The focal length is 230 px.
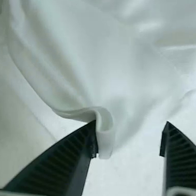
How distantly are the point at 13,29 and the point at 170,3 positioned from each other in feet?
0.357

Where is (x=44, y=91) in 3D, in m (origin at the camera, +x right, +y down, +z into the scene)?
(-0.036, -0.005, 0.162)

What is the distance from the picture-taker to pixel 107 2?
15.9cm

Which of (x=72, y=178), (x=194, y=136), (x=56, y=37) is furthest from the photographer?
(x=194, y=136)

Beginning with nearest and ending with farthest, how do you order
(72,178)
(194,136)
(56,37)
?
1. (72,178)
2. (56,37)
3. (194,136)

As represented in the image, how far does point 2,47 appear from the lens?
16.2 cm

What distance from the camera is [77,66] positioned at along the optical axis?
163 mm

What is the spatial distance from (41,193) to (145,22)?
130mm

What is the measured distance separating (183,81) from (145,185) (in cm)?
9.3

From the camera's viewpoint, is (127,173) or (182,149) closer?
(182,149)

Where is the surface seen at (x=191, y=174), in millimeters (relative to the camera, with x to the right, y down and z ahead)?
(36, 29, 88)

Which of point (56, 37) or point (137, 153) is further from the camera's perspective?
point (137, 153)

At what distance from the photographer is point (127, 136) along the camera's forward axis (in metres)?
0.177

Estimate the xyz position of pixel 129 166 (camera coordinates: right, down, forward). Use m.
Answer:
(0.026, 0.056, 0.190)

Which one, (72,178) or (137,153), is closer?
(72,178)

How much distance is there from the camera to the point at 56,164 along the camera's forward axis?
0.098 m

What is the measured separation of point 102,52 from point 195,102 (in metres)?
0.083

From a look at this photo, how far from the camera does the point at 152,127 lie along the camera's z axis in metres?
0.178

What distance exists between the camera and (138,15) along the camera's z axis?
162 millimetres

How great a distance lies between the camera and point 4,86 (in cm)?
16.9

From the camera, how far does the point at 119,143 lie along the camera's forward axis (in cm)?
18.0

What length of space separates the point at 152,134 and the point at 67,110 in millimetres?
71

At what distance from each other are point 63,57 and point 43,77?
0.062 feet
